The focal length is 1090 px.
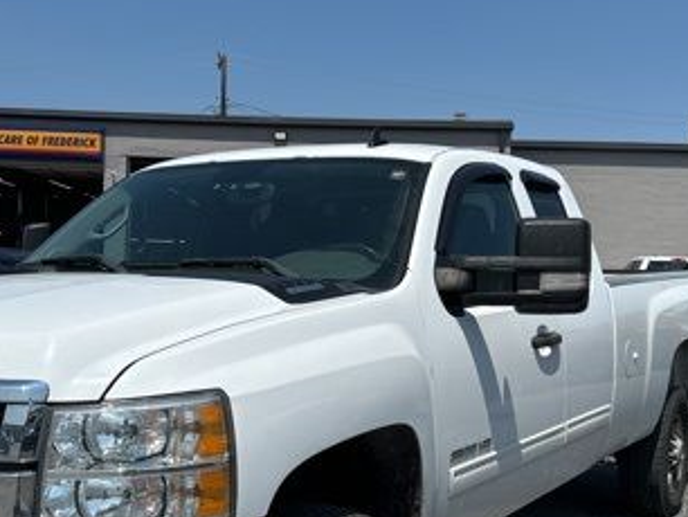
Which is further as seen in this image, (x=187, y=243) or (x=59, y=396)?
(x=187, y=243)

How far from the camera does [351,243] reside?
3.93m

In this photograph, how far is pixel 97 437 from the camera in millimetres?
2403

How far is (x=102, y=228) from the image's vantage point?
4.43 m

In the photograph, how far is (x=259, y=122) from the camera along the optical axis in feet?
95.2

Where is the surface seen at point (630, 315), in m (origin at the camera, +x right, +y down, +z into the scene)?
(1.50, 0.31, 5.80)

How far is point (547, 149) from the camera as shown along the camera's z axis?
32949mm

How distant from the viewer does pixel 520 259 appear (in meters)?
3.66

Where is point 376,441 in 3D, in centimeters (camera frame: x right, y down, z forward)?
(10, 56, 330)

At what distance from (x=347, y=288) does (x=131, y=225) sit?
48.8 inches

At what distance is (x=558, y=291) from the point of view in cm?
375

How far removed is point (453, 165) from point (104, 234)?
4.63ft

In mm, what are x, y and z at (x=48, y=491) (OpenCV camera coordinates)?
(-662, 519, 2365)

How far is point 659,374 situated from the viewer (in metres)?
6.31

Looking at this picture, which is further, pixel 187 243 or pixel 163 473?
pixel 187 243

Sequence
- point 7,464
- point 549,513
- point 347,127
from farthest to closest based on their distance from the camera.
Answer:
point 347,127 > point 549,513 > point 7,464

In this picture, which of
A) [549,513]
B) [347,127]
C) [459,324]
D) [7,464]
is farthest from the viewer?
[347,127]

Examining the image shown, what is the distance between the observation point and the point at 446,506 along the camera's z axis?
3.67 meters

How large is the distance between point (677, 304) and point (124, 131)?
24.1 m

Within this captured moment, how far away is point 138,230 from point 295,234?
26.8 inches

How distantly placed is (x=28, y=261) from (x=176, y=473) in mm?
2014

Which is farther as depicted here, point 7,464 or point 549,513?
point 549,513

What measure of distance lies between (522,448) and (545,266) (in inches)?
38.6
